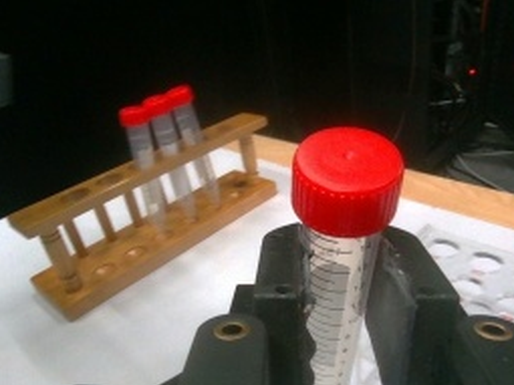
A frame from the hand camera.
With sorted(objs, key=lambda o: o.x), would the wooden tube rack at x=87, y=275 appear before or after a detection at the image's centre column?
before

If the hand sits mid-frame, which side of it, left or right, has less room to spare because of the wooden tube rack at x=87, y=275?
left

